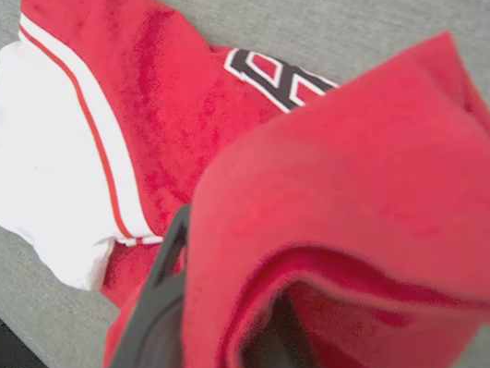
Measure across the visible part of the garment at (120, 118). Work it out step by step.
Physical span: about 15.0 cm
Opposite edges: (38, 254), (182, 17)
Span in pixels = sqrt((182 - 38)^2 + (254 - 17)^2) = 277 px
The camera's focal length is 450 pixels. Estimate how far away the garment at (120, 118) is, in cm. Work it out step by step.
Depth = focal length * physical span / span in pixels = 450 * 15.0 / 277 = 24.4 cm
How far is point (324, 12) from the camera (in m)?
0.210
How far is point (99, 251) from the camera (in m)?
0.228
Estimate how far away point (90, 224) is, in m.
0.233
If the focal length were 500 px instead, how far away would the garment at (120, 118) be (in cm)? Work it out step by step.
Depth = focal length * physical span / span in pixels = 500 * 15.0 / 277 = 27.1 cm
